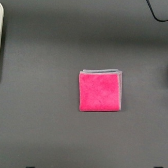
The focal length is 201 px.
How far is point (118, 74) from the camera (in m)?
0.585
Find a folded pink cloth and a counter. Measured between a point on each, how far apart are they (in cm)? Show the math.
Folded pink cloth: at (99, 90), depth ≈ 58.4 cm
Counter: at (143, 40), depth ≈ 59.0 cm
Gap in the image plane ≈ 19.8 cm
Depth gap = 59.0 - 58.4 = 0.6 cm
Straight-line distance = √(gap in the image plane² + depth gap²) = √(19.8² + 0.6²) = 19.8 cm
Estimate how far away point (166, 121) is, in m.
0.596
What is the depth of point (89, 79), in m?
0.585
